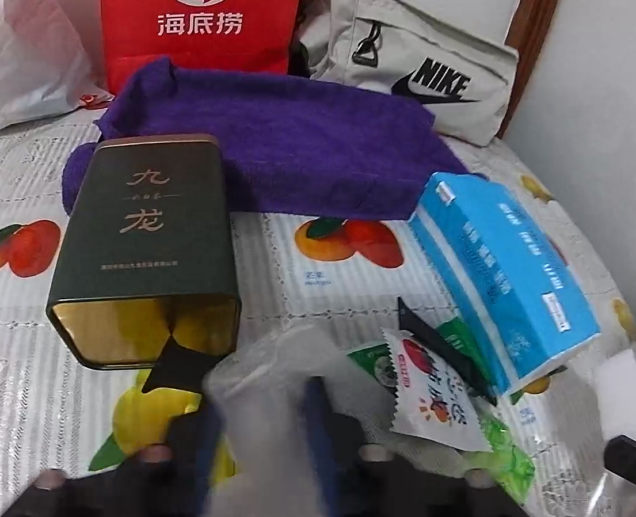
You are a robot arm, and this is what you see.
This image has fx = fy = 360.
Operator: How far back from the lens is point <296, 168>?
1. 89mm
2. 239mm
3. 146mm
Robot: 2. 239mm
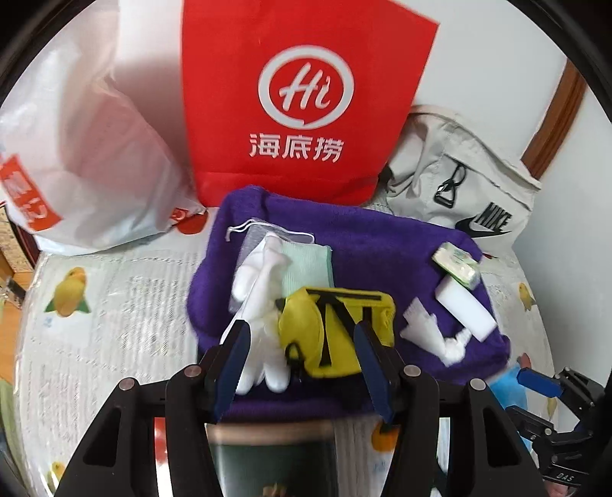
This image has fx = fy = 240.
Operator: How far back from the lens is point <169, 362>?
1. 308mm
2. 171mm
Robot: 2. 171mm
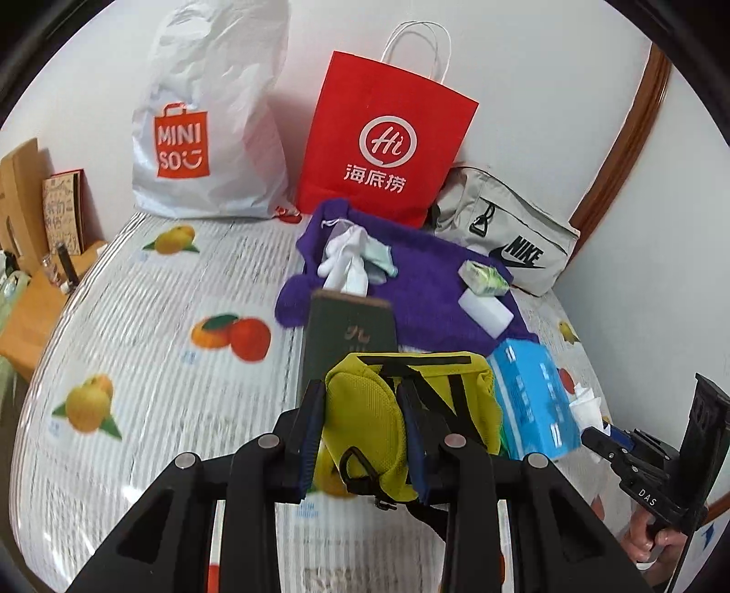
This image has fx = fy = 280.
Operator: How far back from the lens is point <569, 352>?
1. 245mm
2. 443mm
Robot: 2. 443mm
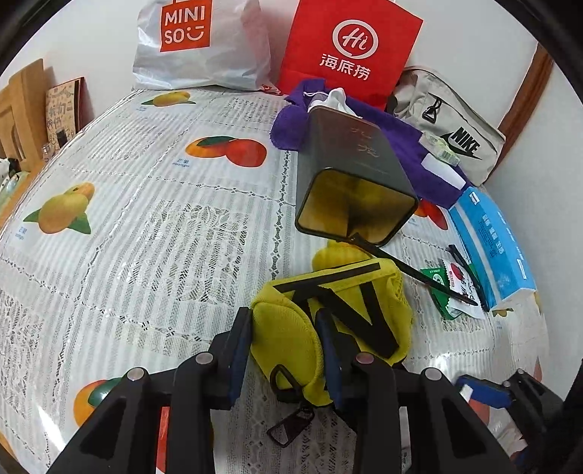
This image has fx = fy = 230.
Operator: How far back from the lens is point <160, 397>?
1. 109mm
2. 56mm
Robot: 2. 56mm
